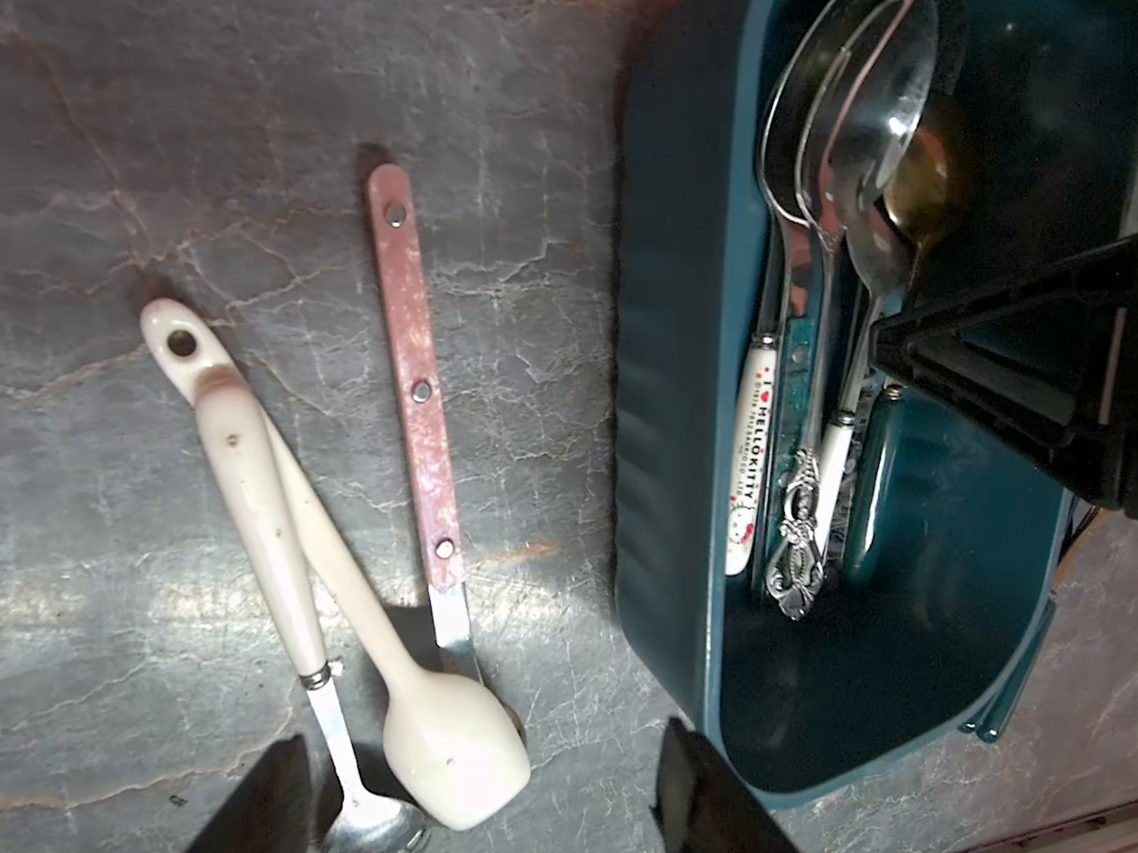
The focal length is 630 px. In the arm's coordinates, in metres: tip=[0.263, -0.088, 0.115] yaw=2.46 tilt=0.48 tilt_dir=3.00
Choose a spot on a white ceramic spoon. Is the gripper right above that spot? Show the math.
White ceramic spoon: pixel (454, 748)
Spot straight below the gripper: (347, 515)
Gap right in the picture ~ 0.023 m
Gap up in the picture ~ -0.064 m
Picture right, in the arm's axes = (cos(yaw), sin(yaw)) = (cos(2.46), sin(2.46)) = (-0.777, 0.630)
Picture up, in the arm's axes = (-sin(yaw), cos(yaw)) = (-0.630, -0.777)
Move = gap right * picture right + gap up * picture up = 0.023 * (-0.777, 0.630) + (-0.064) * (-0.630, -0.777) = (0.022, 0.064) m
New position = tip + move = (0.263, -0.088) + (0.022, 0.064) = (0.285, -0.024) m
Length of the move = sqrt(0.022**2 + 0.064**2) = 0.068 m
Lined up (within 0.02 m)? 0.068 >= 0.02, so no
